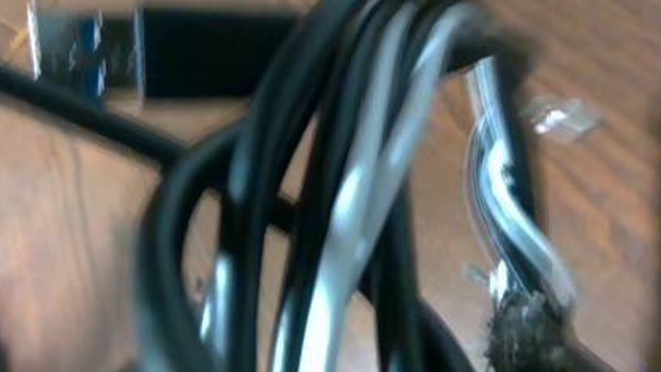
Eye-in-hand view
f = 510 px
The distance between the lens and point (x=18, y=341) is 45 cm.
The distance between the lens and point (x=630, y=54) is 23 cm.
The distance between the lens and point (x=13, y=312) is 47 cm.
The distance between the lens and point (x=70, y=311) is 42 cm.
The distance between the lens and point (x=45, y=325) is 43 cm.
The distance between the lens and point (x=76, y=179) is 49 cm.
